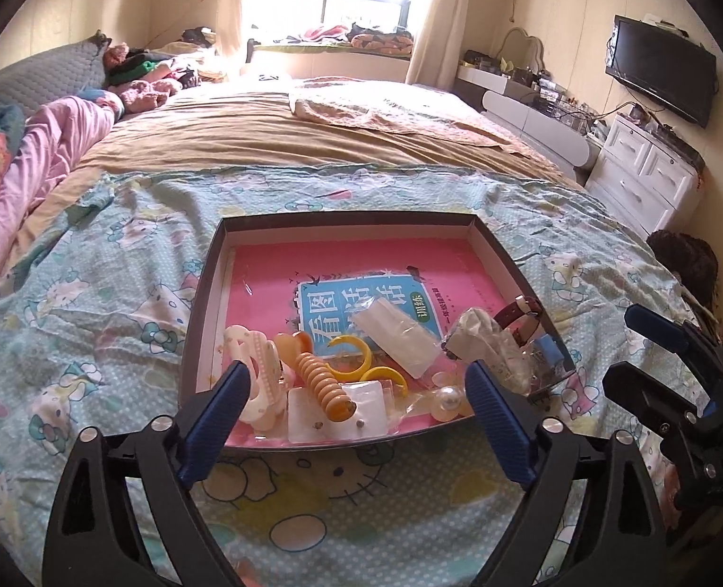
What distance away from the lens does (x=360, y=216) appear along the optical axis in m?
0.310

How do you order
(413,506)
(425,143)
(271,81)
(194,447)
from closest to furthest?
1. (194,447)
2. (413,506)
3. (425,143)
4. (271,81)

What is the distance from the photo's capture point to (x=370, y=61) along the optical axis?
79.34 inches

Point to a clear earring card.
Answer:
(338, 412)

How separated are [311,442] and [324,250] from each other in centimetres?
20.4

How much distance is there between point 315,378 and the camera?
17.2 cm

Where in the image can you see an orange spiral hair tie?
(321,379)

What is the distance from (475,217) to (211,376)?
1.094 ft

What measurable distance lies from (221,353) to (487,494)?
23.1 centimetres

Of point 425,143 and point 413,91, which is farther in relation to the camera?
point 413,91

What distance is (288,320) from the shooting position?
24.1 cm

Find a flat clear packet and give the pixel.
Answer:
(404,336)

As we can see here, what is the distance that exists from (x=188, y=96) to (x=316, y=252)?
4.452 feet

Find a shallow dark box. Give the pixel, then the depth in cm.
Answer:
(494, 242), 30.8 cm

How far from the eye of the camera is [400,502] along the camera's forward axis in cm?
15.5

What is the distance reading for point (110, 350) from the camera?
0.616 feet

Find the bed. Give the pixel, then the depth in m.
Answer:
[357,128], 0.620 m

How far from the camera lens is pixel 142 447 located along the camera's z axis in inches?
2.04

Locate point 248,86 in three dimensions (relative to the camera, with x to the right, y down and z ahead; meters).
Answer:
(-0.535, -0.990, 1.059)

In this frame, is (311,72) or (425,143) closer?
(425,143)

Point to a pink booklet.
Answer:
(357, 260)

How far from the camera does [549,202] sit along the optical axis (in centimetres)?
50.5

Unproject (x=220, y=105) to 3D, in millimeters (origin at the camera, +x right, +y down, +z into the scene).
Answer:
(-498, -666, 786)
